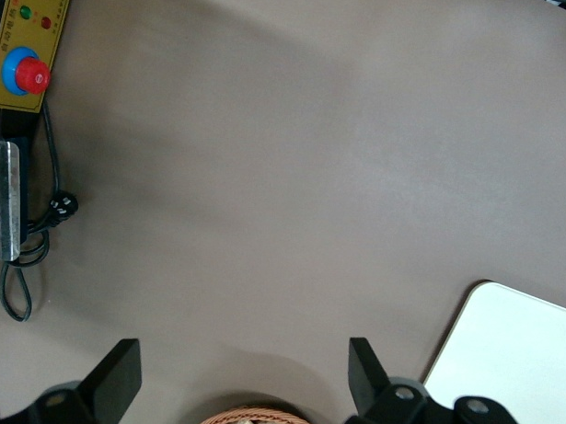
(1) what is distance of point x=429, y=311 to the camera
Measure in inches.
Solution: The camera sees point x=429, y=311 at a depth of 21.0 inches.
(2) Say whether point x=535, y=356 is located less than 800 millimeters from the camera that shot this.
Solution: Yes
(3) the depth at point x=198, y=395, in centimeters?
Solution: The range from the camera to point x=198, y=395 is 57.0 centimeters.
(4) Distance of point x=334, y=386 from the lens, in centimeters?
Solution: The camera sees point x=334, y=386 at a depth of 55.7 centimeters.
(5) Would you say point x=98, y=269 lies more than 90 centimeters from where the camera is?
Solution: No
